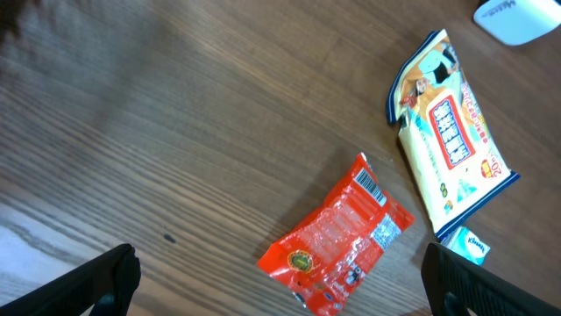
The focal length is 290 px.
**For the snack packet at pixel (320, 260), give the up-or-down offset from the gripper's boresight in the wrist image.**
down by 161 mm

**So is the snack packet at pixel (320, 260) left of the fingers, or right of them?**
right

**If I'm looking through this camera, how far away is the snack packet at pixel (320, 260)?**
about 306 mm

